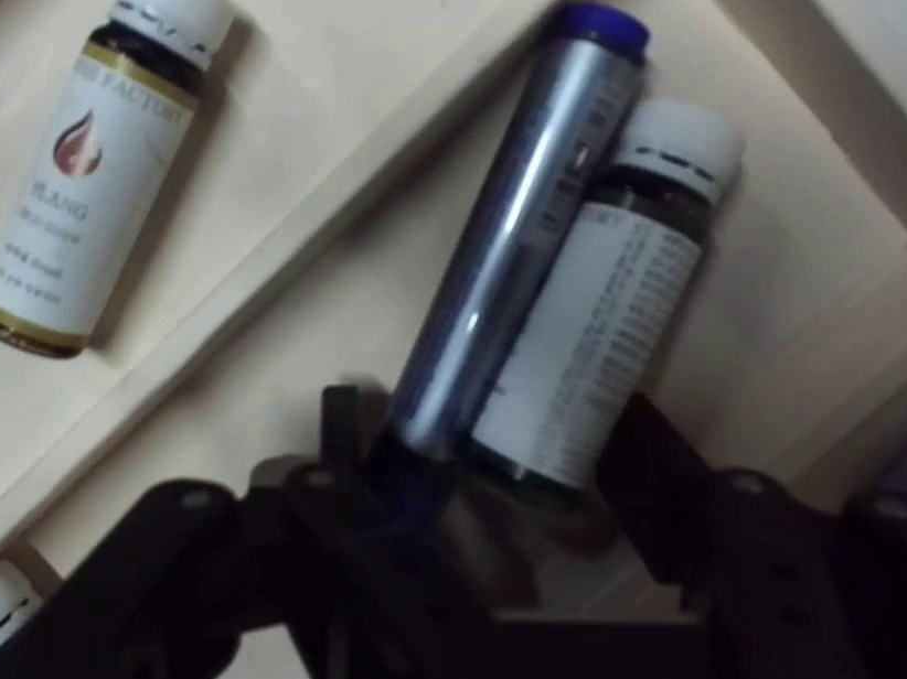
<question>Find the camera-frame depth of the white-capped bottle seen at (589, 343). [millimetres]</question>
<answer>About 151mm from the camera.</answer>
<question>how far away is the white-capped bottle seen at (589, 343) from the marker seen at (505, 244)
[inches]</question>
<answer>About 1.0in apart.</answer>
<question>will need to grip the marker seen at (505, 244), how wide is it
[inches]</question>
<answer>Roughly 0.7in.</answer>
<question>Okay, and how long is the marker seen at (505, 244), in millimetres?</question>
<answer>It's 90mm long.</answer>
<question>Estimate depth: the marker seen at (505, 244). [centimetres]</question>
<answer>15.3cm from the camera.</answer>
